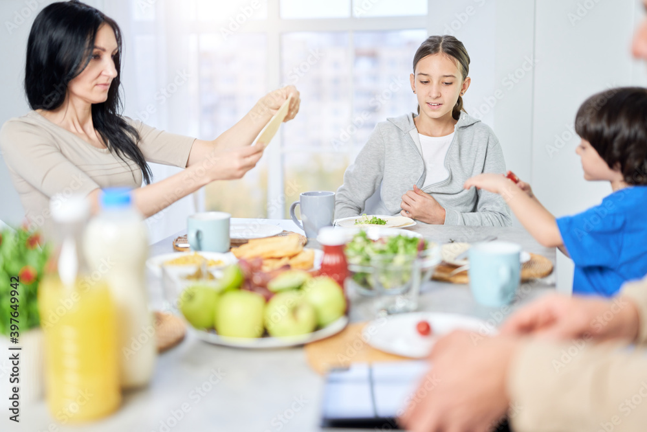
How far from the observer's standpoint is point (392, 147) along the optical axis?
2.36 meters

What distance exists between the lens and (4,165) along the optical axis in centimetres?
341

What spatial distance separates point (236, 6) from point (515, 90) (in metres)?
1.81

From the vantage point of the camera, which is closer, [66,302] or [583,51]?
[66,302]

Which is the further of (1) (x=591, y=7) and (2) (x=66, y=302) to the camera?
(1) (x=591, y=7)

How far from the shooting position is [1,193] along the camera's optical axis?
3.48 meters

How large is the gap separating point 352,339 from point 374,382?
147 millimetres

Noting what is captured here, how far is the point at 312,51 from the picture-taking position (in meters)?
3.53

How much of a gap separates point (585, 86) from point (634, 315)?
2438mm

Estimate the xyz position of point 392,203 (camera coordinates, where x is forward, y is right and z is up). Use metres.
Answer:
(2.32, 0.29, 0.05)

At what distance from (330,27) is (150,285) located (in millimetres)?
2613

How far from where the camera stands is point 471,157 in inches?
91.9

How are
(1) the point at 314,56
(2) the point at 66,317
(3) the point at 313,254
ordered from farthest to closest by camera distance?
(1) the point at 314,56, (3) the point at 313,254, (2) the point at 66,317

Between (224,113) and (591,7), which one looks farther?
(224,113)

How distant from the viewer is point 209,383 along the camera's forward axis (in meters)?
0.76

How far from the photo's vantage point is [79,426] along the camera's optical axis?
64cm

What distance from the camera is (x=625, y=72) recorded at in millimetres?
2930

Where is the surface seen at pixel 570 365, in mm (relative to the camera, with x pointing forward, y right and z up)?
(618, 277, -167)

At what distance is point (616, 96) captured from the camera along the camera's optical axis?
1.44m

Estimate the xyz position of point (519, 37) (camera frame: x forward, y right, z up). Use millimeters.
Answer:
(2988, 1058, 962)

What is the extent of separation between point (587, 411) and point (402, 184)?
1.75 metres

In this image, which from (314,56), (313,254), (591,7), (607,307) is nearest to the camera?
(607,307)

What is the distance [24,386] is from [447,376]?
521 millimetres
